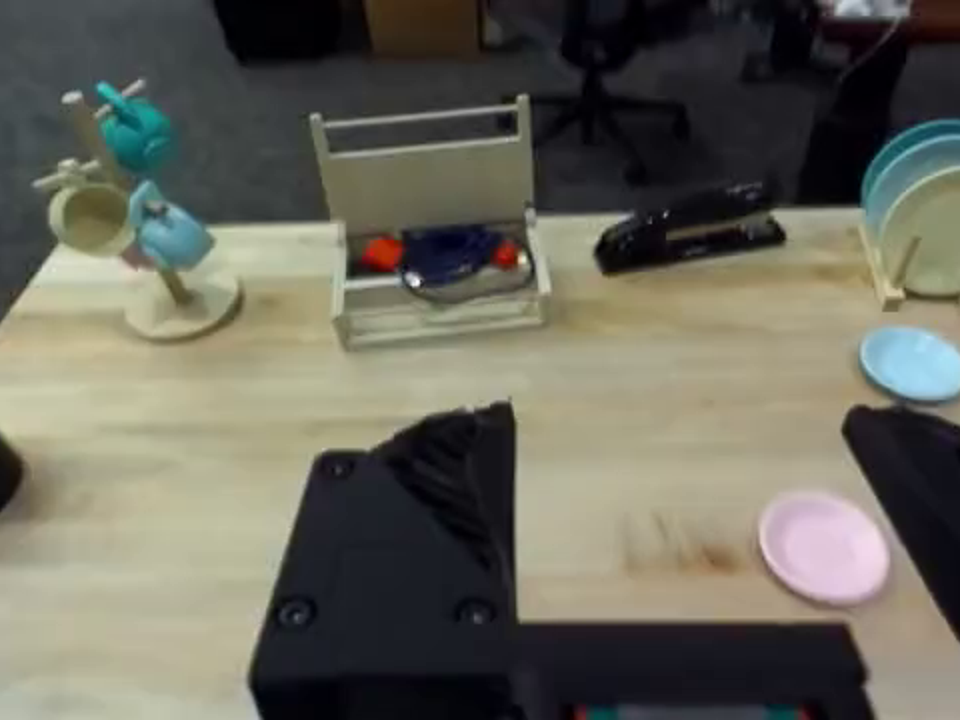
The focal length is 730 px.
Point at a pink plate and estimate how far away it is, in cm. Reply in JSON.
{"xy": [825, 547], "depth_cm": 47.6}
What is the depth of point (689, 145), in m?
2.479
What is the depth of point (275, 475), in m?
0.537
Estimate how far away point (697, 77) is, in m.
2.829
